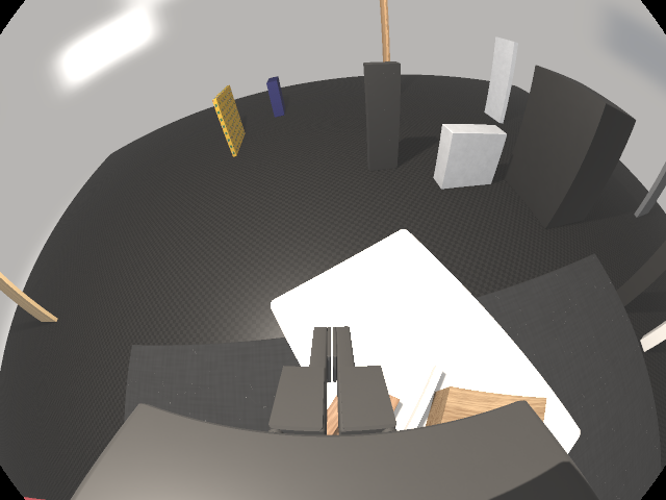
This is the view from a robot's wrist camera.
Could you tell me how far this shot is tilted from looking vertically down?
38 deg
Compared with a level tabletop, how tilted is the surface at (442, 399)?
89 deg
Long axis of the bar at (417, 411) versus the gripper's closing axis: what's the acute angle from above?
59 deg
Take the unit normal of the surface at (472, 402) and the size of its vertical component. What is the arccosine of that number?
0 deg
